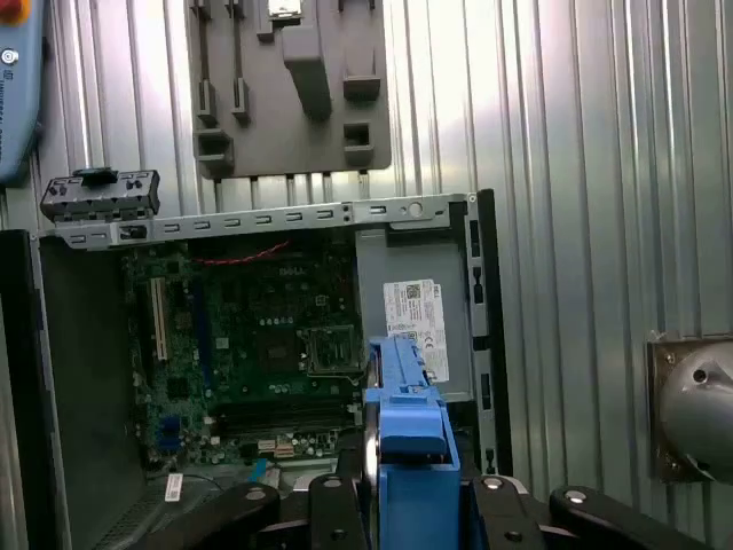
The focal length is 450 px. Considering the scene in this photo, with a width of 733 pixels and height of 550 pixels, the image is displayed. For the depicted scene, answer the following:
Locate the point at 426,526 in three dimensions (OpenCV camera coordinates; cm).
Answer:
(1.5, 6.3, 11.5)

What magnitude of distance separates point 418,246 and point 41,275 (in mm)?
283

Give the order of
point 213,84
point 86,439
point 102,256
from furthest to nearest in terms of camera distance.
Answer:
point 213,84
point 102,256
point 86,439

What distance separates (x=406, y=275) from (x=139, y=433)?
1.153ft

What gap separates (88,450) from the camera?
395mm

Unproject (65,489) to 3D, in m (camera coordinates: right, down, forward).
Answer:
(-0.236, 0.164, 0.352)

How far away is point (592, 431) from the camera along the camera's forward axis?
500mm

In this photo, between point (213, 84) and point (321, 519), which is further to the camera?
point (213, 84)

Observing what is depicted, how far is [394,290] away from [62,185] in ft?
0.934

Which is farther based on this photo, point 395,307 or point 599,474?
point 599,474

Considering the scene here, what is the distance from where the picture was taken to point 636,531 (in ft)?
0.307

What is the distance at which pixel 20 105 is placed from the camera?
45.3 centimetres

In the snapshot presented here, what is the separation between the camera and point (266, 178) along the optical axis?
49.0 centimetres

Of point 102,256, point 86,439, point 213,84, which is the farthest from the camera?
point 213,84

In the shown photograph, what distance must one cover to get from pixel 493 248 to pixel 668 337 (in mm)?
310

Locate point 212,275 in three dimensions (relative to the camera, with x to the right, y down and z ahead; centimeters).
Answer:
(-16.4, -0.5, 48.4)

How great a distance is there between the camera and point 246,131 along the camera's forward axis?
0.484 meters

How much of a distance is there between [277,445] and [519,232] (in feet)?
1.143

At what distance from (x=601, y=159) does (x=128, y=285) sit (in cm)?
53.2

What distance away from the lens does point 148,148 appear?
490 mm

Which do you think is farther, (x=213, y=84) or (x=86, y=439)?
(x=213, y=84)

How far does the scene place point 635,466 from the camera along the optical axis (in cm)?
50.2

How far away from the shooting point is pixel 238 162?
48.4cm
